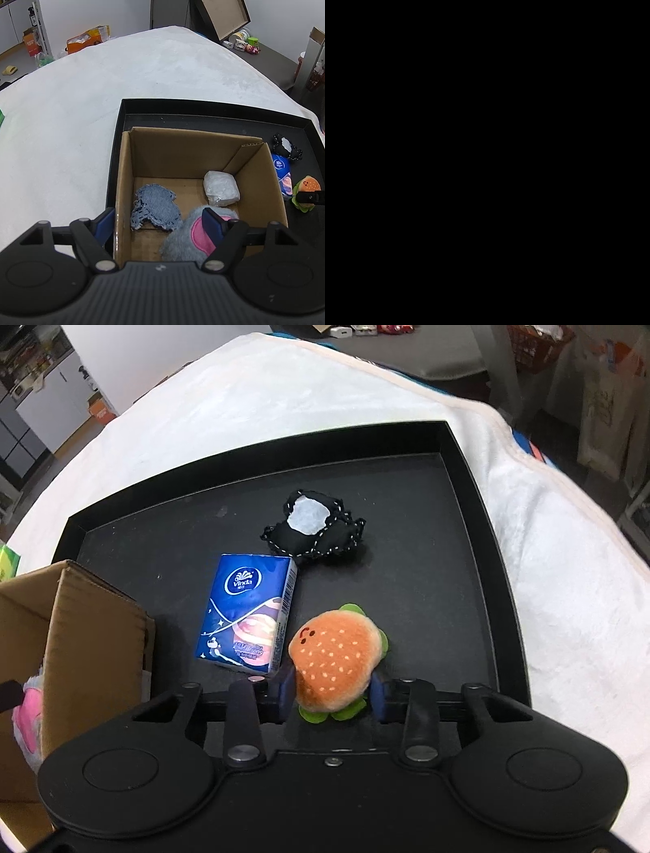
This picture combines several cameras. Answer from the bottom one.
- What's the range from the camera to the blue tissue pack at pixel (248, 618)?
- about 17.3 cm
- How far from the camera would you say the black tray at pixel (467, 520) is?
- about 19.2 cm
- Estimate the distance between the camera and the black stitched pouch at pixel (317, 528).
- about 19.4 cm
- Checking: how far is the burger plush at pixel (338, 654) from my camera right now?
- about 12.5 cm
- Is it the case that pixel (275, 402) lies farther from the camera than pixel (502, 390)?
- nope
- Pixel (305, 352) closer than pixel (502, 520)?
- nope
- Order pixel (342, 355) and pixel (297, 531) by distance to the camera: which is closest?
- pixel (297, 531)
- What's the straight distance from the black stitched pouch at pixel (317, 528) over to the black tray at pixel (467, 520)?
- about 10.4 cm
